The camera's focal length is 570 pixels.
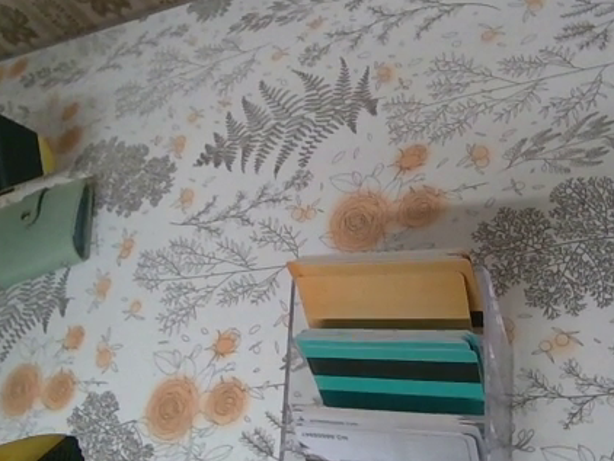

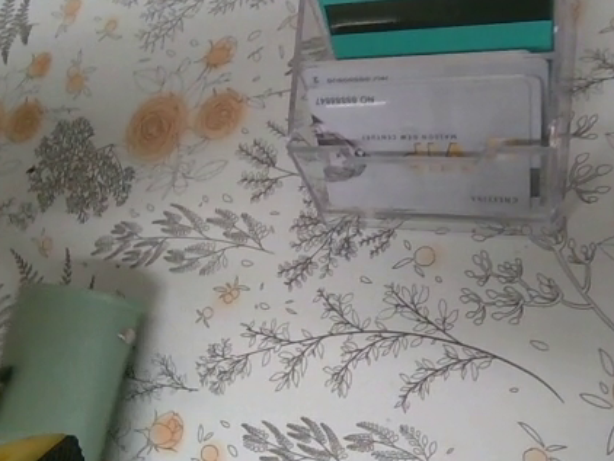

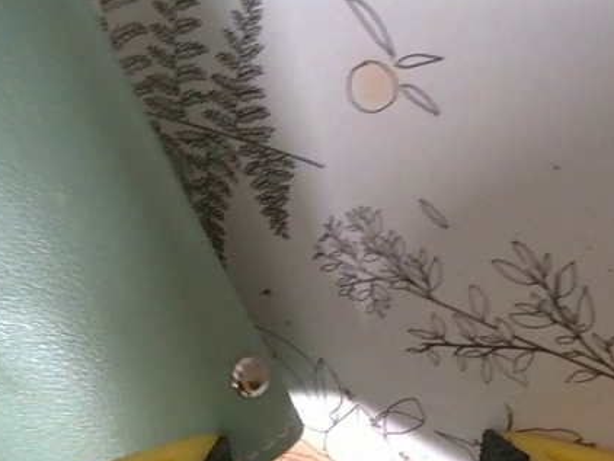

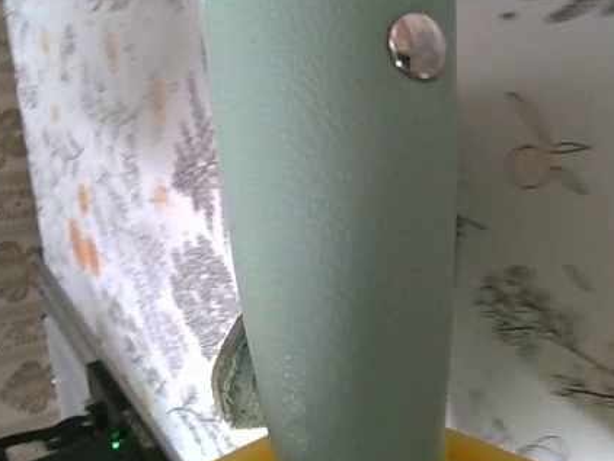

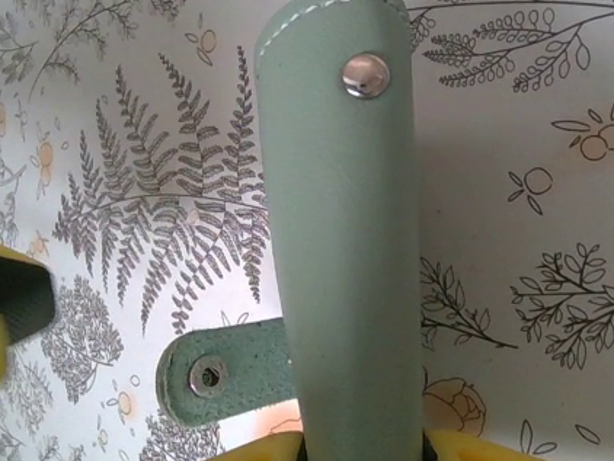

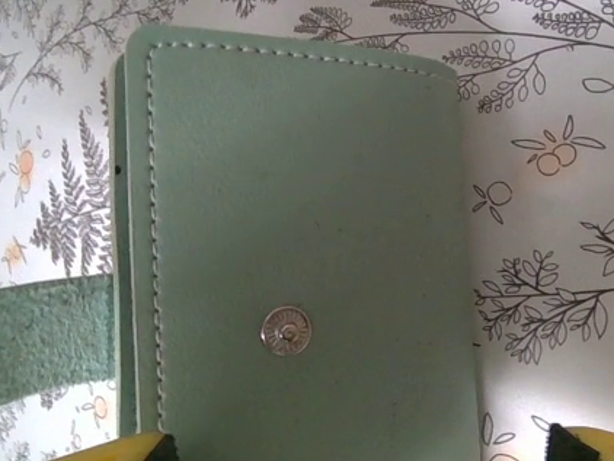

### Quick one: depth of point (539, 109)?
approximately 12.2cm

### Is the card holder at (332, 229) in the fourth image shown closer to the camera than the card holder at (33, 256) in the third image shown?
yes

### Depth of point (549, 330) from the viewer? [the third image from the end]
approximately 10.2cm

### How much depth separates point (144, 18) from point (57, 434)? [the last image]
approximately 4.2cm

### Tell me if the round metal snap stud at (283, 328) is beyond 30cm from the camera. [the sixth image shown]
no

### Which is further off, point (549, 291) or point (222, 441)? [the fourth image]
point (222, 441)

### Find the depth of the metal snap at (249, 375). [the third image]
approximately 9.5cm

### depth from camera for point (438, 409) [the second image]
approximately 22.0cm

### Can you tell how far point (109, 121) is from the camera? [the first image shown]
approximately 55.1cm

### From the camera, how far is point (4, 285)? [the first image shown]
approximately 50.2cm

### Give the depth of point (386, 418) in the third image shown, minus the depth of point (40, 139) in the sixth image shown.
-16.9cm

